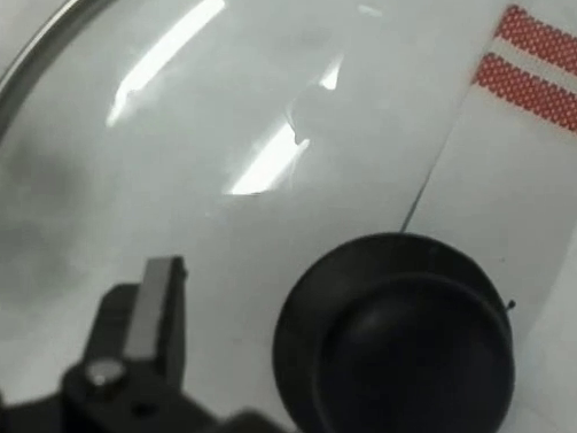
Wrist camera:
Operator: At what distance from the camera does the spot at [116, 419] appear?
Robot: 104 millimeters from the camera.
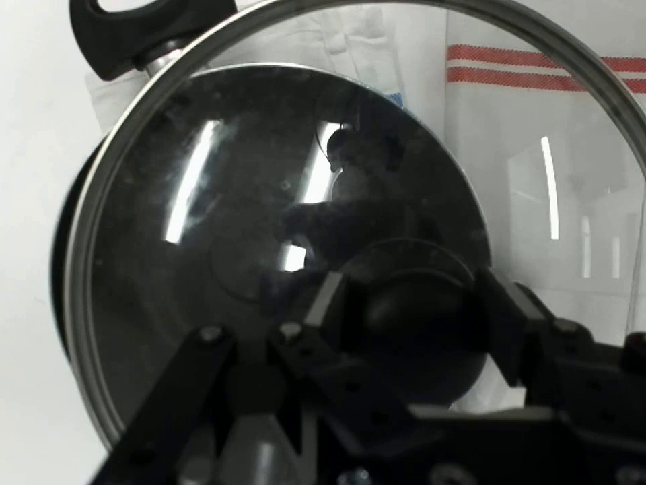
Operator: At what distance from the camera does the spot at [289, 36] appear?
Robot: 354 millimeters from the camera.
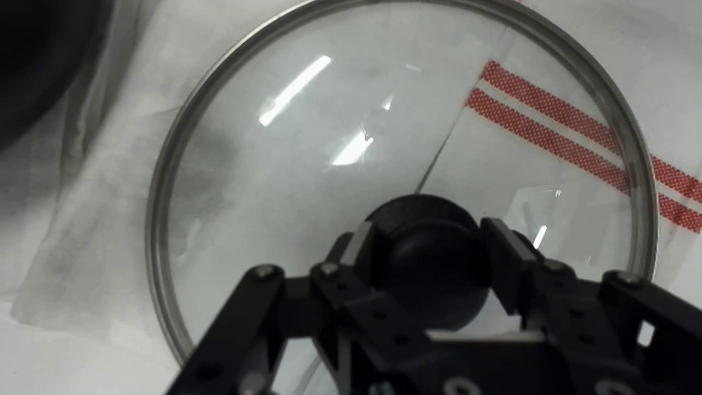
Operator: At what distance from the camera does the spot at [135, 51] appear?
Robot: 192 millimeters from the camera.
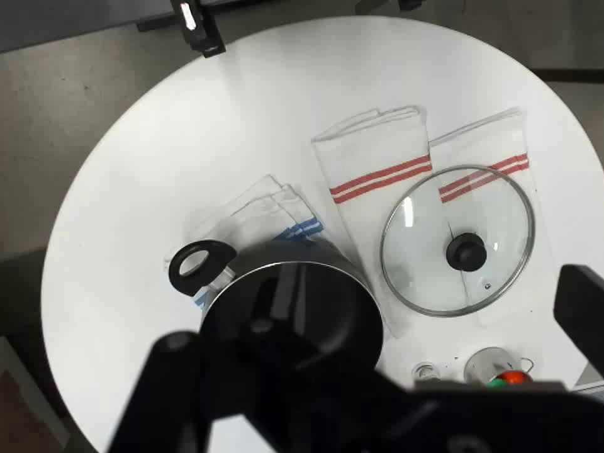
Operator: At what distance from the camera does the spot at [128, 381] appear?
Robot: 733 millimeters from the camera.
